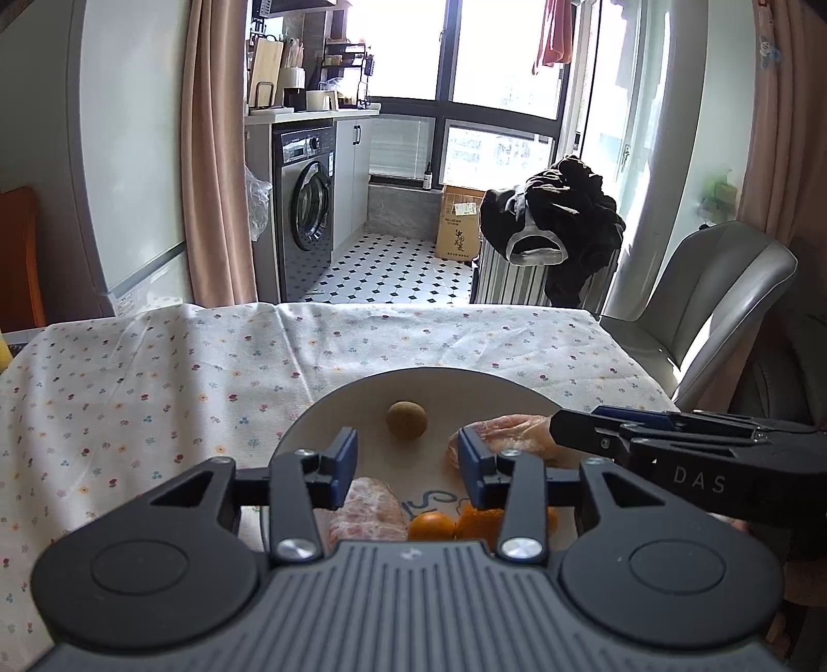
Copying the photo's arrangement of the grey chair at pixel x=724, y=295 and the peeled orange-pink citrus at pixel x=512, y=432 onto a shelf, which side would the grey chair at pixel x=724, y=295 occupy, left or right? right
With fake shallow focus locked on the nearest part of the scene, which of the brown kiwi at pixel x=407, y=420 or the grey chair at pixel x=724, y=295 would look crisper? the brown kiwi
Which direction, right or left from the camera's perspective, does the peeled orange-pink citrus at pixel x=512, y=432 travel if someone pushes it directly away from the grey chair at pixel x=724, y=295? left
